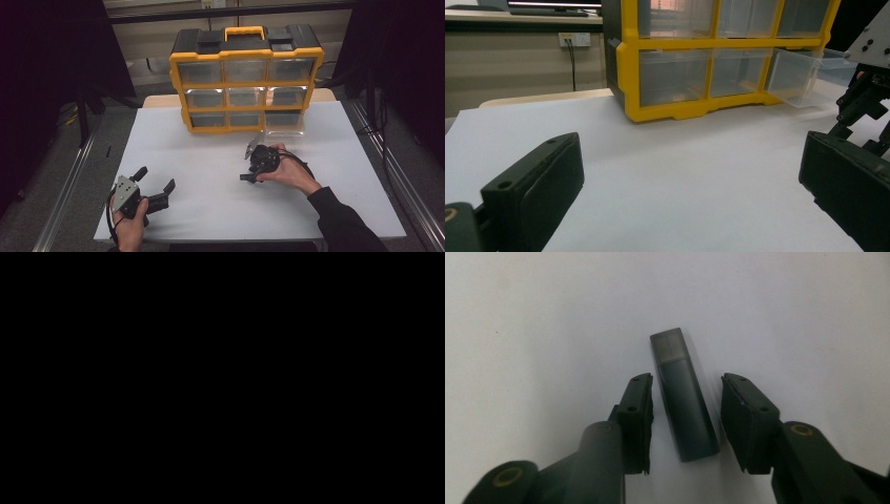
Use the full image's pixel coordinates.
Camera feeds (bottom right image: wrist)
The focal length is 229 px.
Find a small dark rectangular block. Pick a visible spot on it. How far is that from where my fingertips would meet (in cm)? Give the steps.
Where the fingertips would meet: at (685, 390), depth ≈ 11.2 cm
Small dark rectangular block: at (683, 394), depth ≈ 10.5 cm
Forward = object depth - fingertip depth = 10.5 - 11.2 = -0.7 cm
Right of the fingertips ≈ -0.1 cm
Down from the fingertips ≈ 0.1 cm
Distance = √(forward² + right² + down²) = √((-0.7)² + (-0.1)² + 0.1²) = 0.7 cm
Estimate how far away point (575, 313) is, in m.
0.121
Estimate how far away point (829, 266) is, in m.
0.116
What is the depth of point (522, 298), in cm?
12.4
